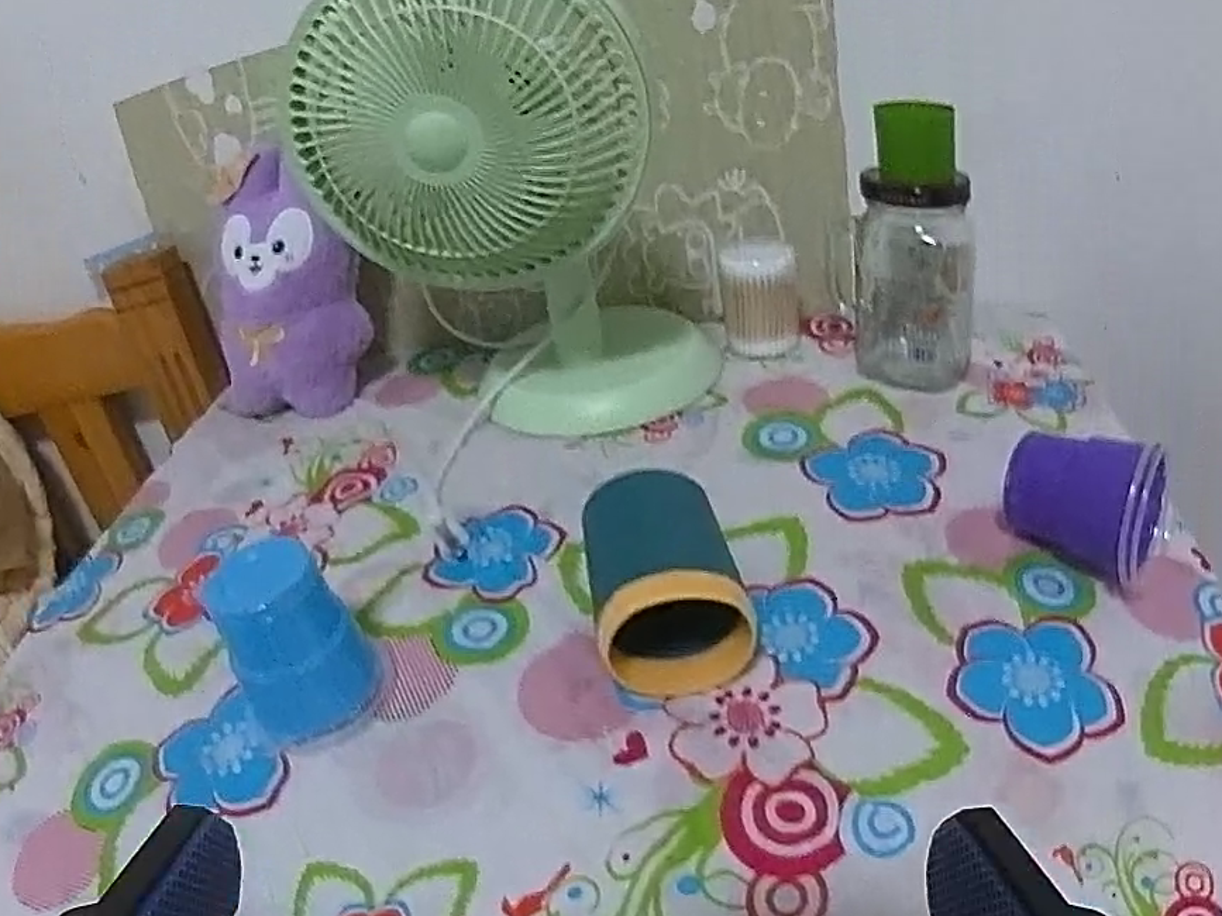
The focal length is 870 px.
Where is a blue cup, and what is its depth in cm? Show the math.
Pixel: (302, 661)
Edges: (240, 548), (339, 727)
Apparent size = √((339 − 240)² + (727 − 548)²) = 205 px
True size ≈ 9.2 cm
Distance = focal length × true size / apparent size = 870 × 9.2 / 205 = 39.0 cm
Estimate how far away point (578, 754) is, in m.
0.359
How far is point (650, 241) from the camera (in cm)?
64.9
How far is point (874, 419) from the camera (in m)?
0.523
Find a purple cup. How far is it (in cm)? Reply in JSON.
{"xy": [1077, 495], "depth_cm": 36.1}
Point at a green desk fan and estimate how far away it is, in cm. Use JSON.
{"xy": [465, 113], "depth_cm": 39.9}
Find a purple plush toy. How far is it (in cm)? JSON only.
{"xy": [293, 330], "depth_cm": 62.0}
